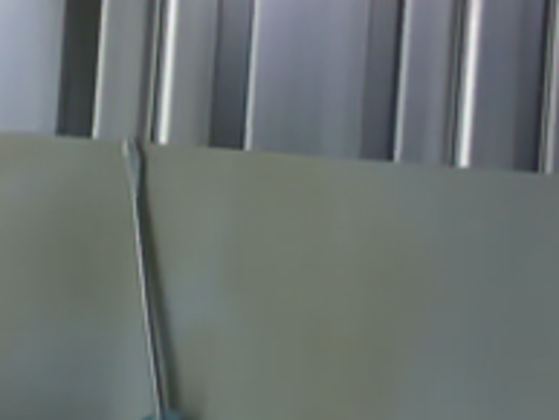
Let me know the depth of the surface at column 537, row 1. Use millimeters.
355 millimeters.

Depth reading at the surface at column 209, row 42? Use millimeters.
342 millimeters.

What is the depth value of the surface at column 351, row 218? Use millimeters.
343 millimeters.

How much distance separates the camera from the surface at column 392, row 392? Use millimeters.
342 millimeters.

